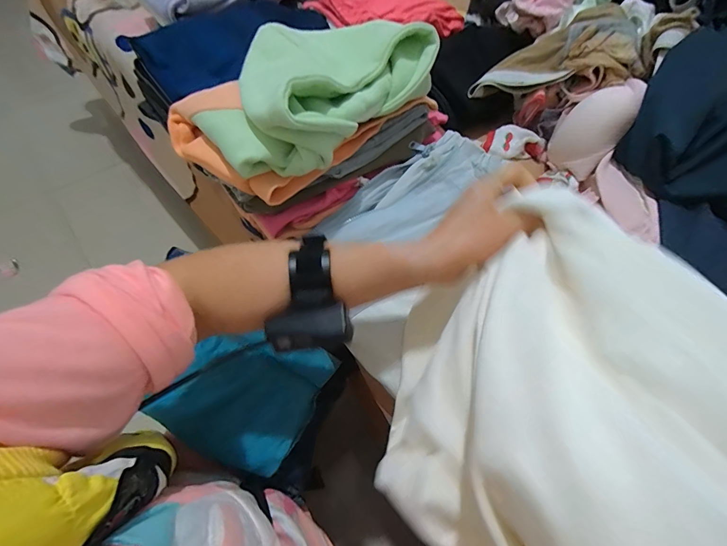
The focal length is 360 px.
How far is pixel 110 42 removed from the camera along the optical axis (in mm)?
796

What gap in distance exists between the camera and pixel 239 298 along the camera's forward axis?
305 mm

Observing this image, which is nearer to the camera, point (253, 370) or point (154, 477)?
point (154, 477)

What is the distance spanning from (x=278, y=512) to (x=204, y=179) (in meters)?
0.701

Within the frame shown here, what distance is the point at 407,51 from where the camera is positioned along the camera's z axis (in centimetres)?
46.2

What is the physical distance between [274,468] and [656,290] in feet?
1.345

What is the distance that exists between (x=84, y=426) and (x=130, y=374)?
37 millimetres

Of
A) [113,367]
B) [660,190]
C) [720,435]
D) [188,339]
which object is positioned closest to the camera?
[720,435]

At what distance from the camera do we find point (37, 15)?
3.238ft

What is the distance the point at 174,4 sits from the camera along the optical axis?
0.623 metres

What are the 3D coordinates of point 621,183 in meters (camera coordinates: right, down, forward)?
(0.330, -0.115, 0.468)

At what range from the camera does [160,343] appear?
26.4cm

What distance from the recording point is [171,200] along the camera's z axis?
133.3 cm

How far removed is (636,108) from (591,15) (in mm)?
203

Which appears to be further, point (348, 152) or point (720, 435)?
point (348, 152)

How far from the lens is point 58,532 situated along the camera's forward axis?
152 mm

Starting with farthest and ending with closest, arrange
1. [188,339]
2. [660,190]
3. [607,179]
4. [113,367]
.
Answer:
[607,179] > [660,190] > [188,339] > [113,367]

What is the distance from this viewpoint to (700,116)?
41.0cm

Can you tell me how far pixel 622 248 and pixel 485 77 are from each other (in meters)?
0.451

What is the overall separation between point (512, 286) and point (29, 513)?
26.8 centimetres

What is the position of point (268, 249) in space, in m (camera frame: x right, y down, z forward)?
(-0.085, -0.021, 0.324)

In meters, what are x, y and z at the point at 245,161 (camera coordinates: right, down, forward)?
(-0.123, -0.116, 0.379)
